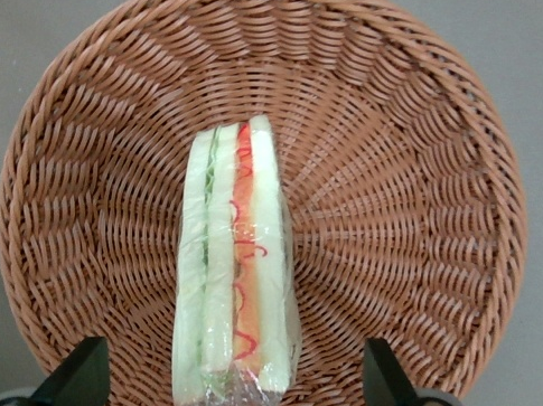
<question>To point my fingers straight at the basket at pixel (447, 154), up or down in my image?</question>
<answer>up</answer>
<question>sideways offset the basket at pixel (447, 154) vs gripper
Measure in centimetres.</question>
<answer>right: 11.5 centimeters</answer>
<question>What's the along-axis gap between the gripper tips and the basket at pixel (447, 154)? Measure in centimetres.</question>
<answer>10.1 centimeters</answer>
